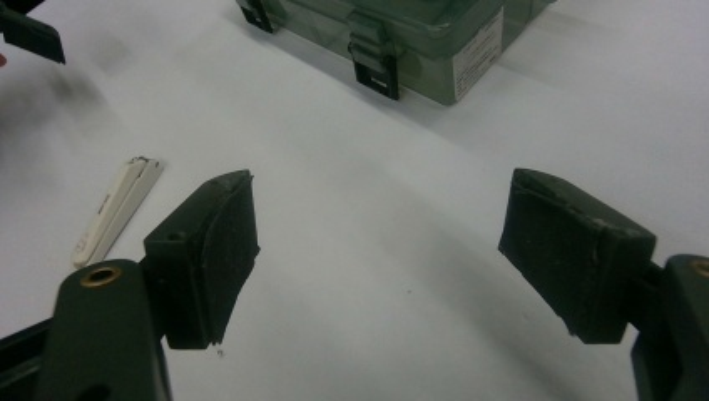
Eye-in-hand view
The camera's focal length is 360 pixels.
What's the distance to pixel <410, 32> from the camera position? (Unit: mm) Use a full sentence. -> The distance between the lens and pixel <410, 32> is 146 mm.
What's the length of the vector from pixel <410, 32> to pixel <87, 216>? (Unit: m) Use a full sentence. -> Between pixel <410, 32> and pixel <87, 216>, the distance is 0.210 m.
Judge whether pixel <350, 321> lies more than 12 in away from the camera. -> No.
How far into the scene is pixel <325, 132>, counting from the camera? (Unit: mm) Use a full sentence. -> Seen from the camera, pixel <325, 132> lies at a depth of 190 mm.
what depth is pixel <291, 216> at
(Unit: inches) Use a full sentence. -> Along the camera's viewing axis, pixel <291, 216> is 6.7 in out.
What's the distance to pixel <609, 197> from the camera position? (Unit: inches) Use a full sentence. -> Pixel <609, 197> sits 5.2 in from the camera.
